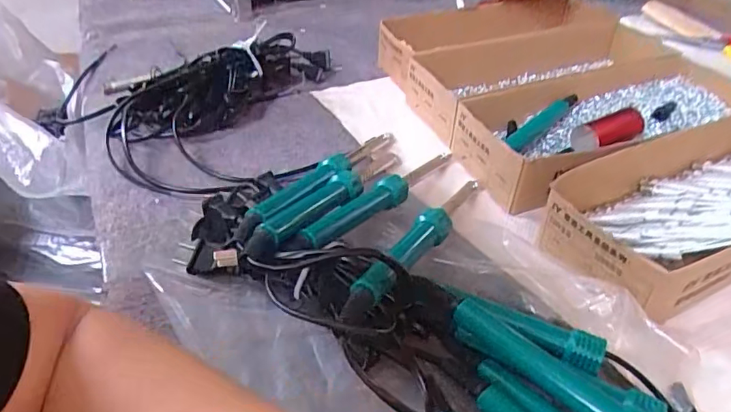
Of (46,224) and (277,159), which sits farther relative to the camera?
(46,224)

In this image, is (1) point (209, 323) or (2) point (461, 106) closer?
(1) point (209, 323)

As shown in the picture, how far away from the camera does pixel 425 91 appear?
21.07 inches

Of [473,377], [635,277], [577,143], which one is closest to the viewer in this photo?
[473,377]

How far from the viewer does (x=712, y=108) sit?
537 millimetres

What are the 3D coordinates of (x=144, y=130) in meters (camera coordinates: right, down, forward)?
(-0.214, -0.073, 0.512)

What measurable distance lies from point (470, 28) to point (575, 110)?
214mm

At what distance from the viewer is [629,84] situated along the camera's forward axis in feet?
1.832

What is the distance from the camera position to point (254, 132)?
21.47 inches

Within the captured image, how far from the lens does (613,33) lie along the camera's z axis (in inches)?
25.60

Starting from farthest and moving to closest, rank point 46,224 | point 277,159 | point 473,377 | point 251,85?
1. point 46,224
2. point 251,85
3. point 277,159
4. point 473,377

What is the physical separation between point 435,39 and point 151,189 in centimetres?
39.8

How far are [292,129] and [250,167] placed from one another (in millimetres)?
79

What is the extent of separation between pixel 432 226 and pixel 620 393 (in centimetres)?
15.1

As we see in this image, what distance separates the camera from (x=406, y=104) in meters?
0.611

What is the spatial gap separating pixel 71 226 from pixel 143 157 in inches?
7.93

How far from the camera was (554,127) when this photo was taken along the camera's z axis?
1.658 feet

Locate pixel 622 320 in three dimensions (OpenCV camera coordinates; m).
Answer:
(0.157, 0.070, 0.322)

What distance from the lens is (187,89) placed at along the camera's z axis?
1.720 ft

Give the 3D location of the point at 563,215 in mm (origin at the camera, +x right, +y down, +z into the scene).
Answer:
(141, 7, 375)

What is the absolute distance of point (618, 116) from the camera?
461 mm

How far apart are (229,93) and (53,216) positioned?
0.267m
